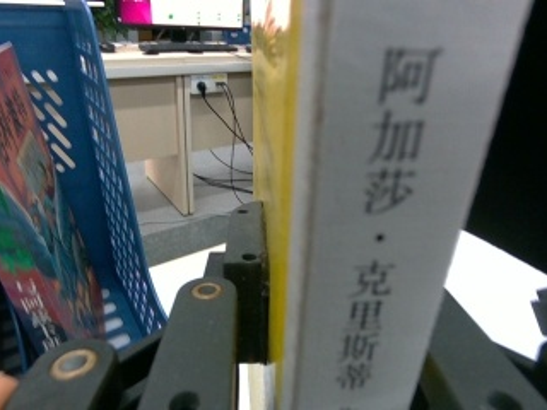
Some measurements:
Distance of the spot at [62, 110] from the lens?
12.2 in
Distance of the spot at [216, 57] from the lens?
65.2 in
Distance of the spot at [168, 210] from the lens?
73.9 in
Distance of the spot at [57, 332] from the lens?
7.6 in
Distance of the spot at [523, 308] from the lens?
16.3 in
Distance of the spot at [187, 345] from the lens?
2.3 in
